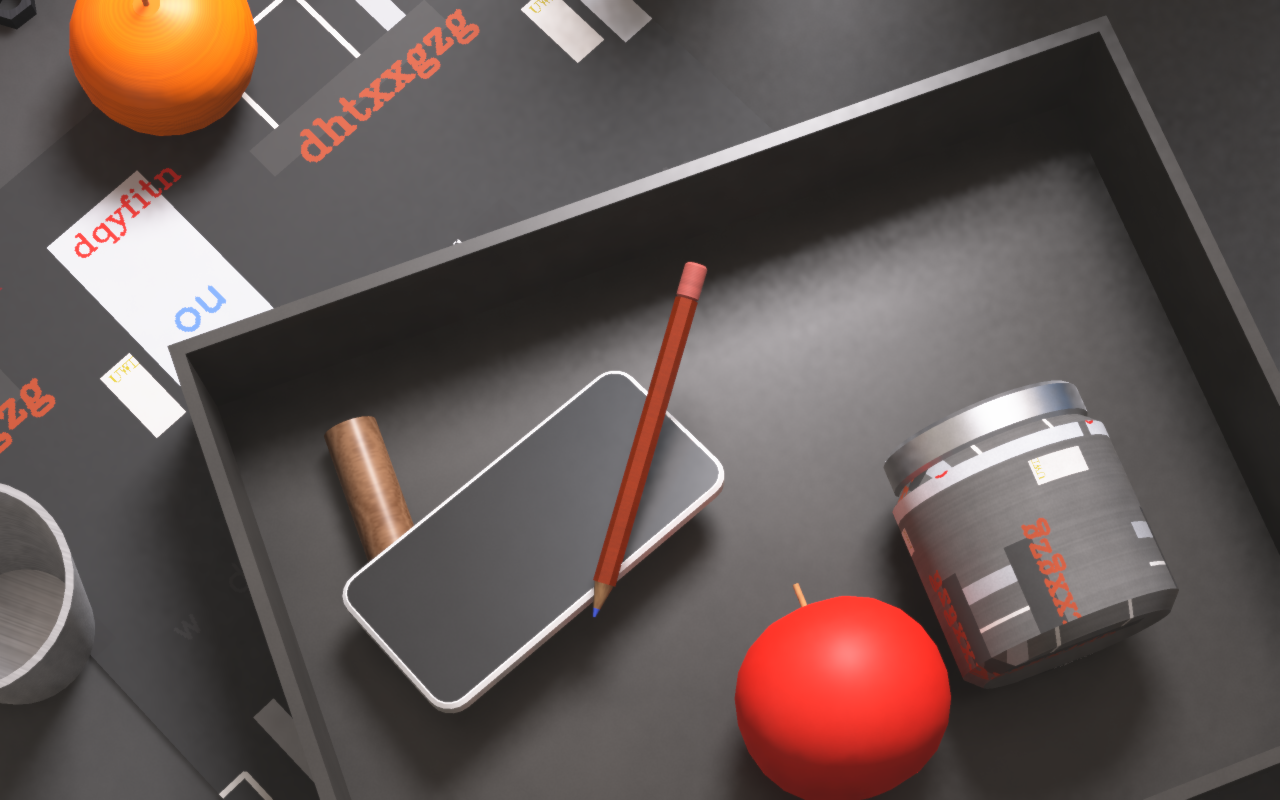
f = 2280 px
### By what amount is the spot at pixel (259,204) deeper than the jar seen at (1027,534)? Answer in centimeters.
13.5

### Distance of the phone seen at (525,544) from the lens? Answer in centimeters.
90.3

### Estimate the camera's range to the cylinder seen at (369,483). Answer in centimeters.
92.1

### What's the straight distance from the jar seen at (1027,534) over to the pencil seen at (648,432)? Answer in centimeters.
15.1

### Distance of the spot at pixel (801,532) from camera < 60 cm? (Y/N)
N

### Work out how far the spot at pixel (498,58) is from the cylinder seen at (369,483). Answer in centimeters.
20.7

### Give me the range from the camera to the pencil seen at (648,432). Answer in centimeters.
88.9

